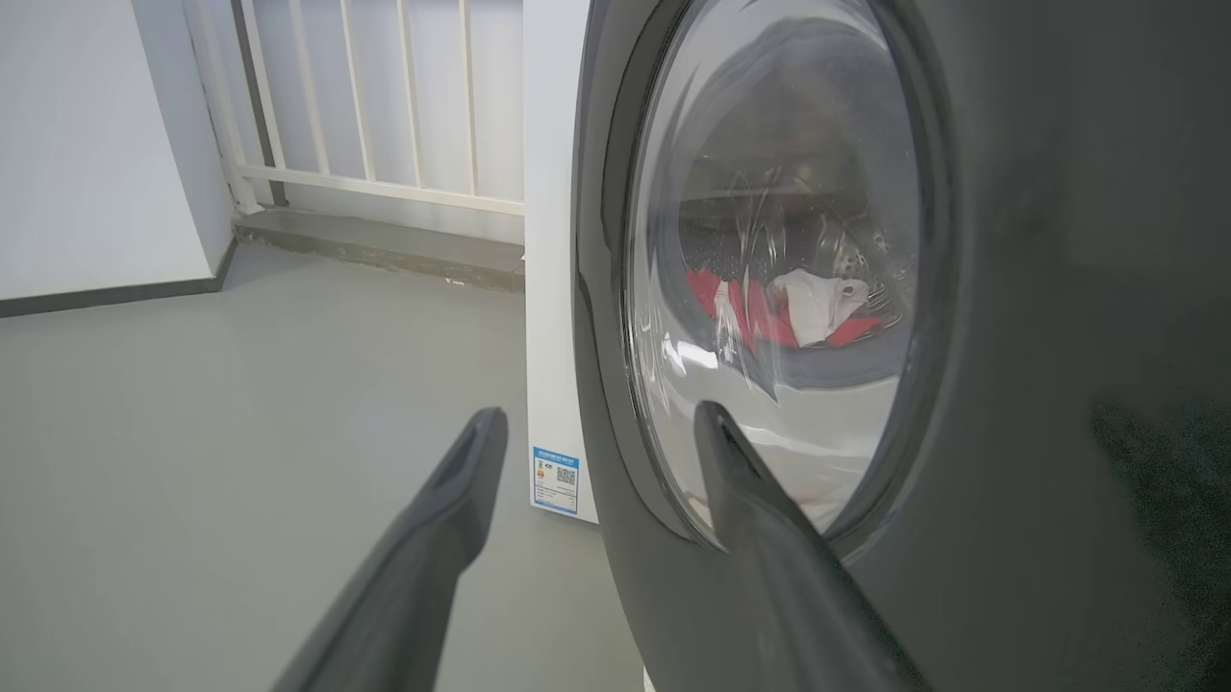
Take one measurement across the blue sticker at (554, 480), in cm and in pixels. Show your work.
Physical size ≈ 6.6 cm
Edge pixels: (531, 480), (578, 482)
Size in pixels = √((578 - 531)² + (482 - 480)²) = 47 px
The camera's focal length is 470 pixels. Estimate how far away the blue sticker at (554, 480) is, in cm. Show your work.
Distance = focal length × physical size / size in pixels = 470 × 6.6 / 47 = 66.0 cm
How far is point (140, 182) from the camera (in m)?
0.985
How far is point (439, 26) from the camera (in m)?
0.994
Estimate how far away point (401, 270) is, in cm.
129.6
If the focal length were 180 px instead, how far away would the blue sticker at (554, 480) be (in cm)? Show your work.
Distance = focal length × physical size / size in pixels = 180 × 6.6 / 47 = 25.3 cm
